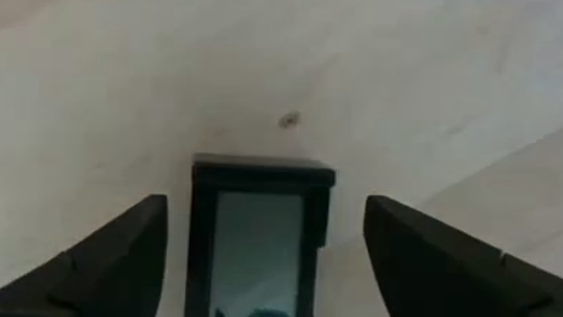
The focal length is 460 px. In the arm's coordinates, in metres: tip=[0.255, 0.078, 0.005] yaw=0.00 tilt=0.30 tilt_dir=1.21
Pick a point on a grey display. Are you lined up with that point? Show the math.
Grey display: at (255, 275)
Where the gripper would land: (265, 211)
Offset right in the image ≈ -0.003 m
Offset up in the image ≈ -0.013 m
Image right, in the arm's axes = (cos(yaw), sin(yaw)) = (cos(0.00), sin(0.00)) = (1.000, 0.000)
Image up, in the arm's axes = (-sin(yaw), cos(yaw)) = (0.000, 1.000)
Move = offset right * image right + offset up * image up = -0.003 * (1.000, 0.000) + (-0.013) * (0.000, 1.000) = (-0.003, -0.013) m
Target = tip + move = (0.255, 0.078) + (-0.003, -0.013) = (0.252, 0.065) m
Distance to move = sqrt((-0.003)^2 + (-0.013)^2) = 0.013 m
Lined up (within 0.02 m)? 0.013 < 0.02, so yes
